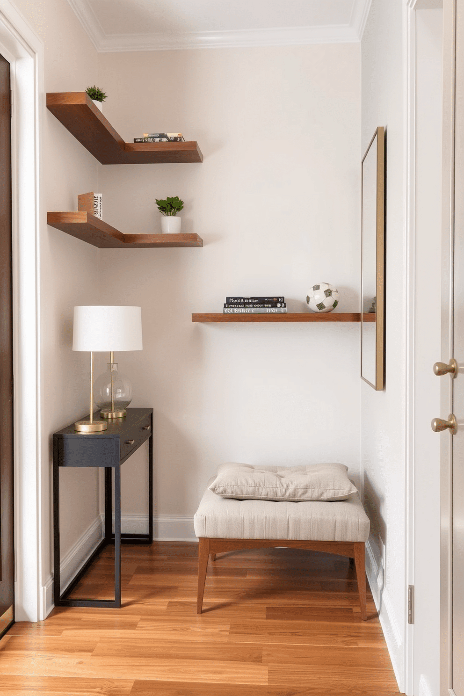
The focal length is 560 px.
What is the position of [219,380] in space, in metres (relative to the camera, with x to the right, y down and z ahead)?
(-0.07, 0.18, 3.21)

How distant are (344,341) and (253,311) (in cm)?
55

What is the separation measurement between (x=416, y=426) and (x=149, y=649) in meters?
1.33

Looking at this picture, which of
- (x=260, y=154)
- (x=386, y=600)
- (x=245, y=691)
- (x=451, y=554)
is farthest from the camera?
(x=260, y=154)

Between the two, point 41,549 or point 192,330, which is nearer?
point 41,549

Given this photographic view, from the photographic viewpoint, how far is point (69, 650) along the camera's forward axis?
216 cm

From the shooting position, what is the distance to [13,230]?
2.32 meters

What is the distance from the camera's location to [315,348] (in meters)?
3.15

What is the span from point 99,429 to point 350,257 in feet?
5.36

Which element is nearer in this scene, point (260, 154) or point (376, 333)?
point (376, 333)

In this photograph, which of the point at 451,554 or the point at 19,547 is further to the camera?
the point at 19,547

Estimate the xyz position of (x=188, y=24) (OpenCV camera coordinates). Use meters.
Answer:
(-0.23, -1.73, 3.02)

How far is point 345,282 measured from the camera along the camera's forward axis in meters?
3.13

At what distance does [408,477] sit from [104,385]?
1606mm

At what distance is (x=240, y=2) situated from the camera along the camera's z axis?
2.81 meters

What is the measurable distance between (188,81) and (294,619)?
2.81m

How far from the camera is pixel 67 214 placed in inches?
95.1

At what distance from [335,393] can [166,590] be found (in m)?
1.35

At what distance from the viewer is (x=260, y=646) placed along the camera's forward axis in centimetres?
219

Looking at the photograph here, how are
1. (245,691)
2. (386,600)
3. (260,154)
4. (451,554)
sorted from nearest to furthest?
(451,554) < (245,691) < (386,600) < (260,154)

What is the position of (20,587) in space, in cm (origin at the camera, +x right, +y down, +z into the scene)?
(-88, 100, 236)

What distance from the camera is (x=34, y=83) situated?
231cm

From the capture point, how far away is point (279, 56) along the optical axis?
123 inches
